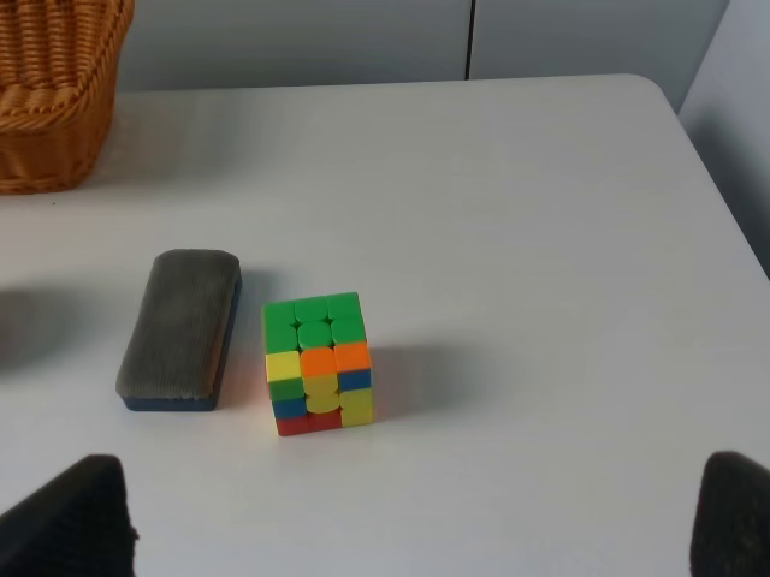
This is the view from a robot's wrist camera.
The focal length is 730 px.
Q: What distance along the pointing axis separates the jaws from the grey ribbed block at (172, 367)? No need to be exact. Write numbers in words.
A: twenty-seven centimetres
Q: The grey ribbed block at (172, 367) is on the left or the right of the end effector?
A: left
